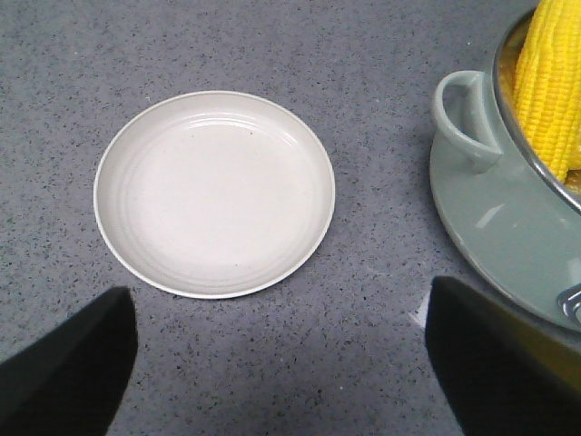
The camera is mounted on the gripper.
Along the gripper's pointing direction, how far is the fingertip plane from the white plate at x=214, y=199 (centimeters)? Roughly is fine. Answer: Approximately 26 centimeters
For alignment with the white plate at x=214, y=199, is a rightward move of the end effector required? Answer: No
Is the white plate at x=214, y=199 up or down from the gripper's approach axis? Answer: Down
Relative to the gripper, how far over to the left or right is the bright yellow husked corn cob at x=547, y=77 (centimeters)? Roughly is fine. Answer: Right 18 centimeters
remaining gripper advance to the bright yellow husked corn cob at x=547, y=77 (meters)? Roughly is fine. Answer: Approximately 0.21 meters
